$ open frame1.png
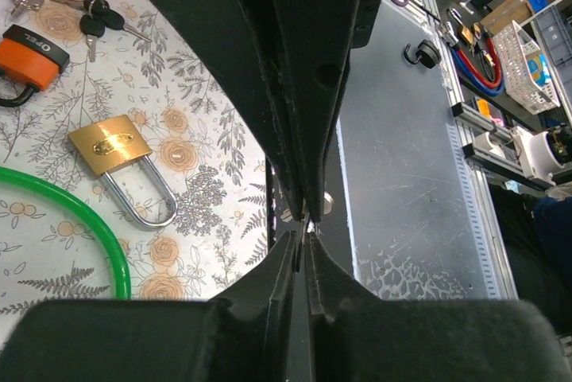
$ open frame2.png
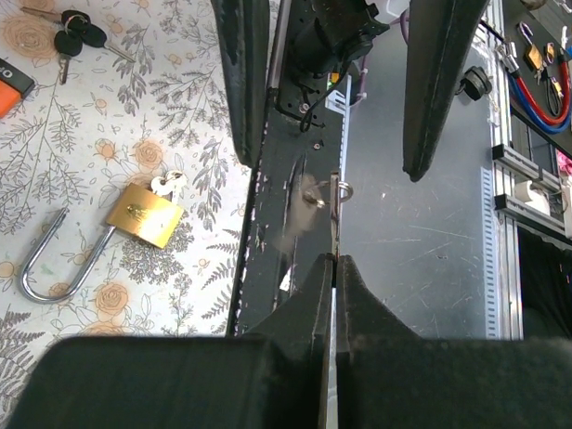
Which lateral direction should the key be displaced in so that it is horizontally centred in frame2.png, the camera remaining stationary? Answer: right
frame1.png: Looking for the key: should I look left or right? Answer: left
